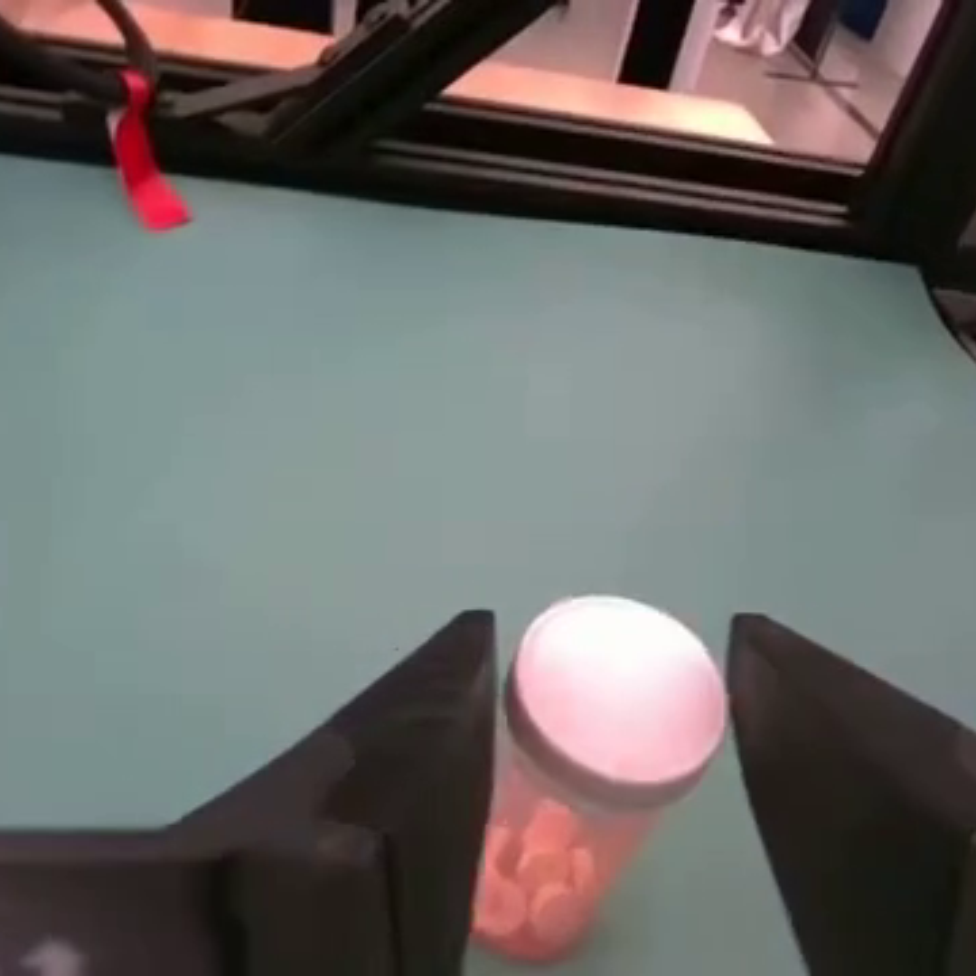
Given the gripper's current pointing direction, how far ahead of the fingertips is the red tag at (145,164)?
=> ~19.3 centimetres
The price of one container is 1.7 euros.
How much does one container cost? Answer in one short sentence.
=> One container costs 1.7 euros.
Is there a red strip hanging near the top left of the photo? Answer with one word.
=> Yes
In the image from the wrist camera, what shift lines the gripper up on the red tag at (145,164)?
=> Left by 13.2 centimetres and up by 6.0 centimetres
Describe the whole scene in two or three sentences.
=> Two dark gripper fingers are on either side of a see-through container with a pale lid and small orange-pink pieces inside. Behind it is a plain grey-green surface bordered by a black frame. A red strip hangs at the top left, and part of a room can be seen beyond the frame.
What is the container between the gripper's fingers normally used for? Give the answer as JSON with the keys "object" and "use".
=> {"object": "container with a lid", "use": "storing small items such as tablets"}
